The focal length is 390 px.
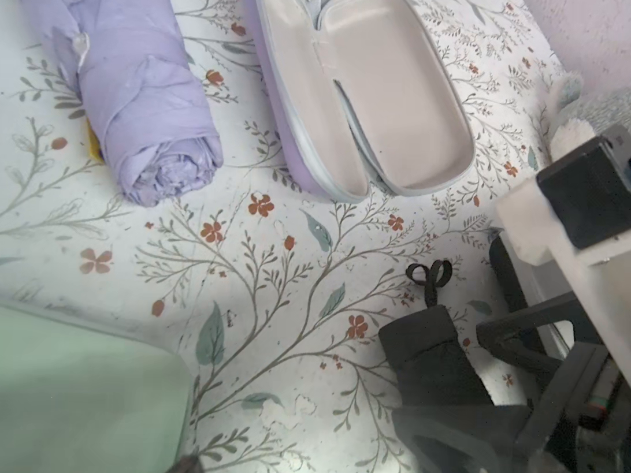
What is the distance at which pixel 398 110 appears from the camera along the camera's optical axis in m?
0.33

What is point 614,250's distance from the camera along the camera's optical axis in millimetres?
115

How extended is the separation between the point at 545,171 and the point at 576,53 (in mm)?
598

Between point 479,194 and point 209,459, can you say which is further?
point 479,194

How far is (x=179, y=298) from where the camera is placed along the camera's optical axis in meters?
0.21

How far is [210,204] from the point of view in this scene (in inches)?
9.50

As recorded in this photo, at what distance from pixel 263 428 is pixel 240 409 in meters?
0.01

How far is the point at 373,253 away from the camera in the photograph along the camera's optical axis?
0.882 ft

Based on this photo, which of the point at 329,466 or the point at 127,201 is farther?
the point at 127,201

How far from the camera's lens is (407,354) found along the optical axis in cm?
22.9

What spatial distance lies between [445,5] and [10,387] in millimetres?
502

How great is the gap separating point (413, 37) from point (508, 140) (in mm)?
150

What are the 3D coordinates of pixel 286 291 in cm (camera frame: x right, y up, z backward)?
(-1.6, -3.1, -23.5)

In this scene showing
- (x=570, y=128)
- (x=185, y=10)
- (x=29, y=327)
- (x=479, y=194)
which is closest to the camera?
(x=29, y=327)

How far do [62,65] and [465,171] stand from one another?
0.25 meters

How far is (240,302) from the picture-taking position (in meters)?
0.22

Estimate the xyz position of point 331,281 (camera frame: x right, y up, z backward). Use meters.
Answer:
(0.011, -0.027, -0.248)

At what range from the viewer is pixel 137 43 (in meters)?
0.21

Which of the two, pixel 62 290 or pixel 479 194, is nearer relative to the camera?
pixel 62 290

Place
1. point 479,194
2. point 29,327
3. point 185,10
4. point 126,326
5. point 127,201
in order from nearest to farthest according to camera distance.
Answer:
point 29,327
point 126,326
point 127,201
point 185,10
point 479,194

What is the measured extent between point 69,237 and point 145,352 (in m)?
0.07

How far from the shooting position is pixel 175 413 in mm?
185

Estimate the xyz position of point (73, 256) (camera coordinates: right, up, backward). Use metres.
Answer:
(-0.113, -0.010, -0.206)
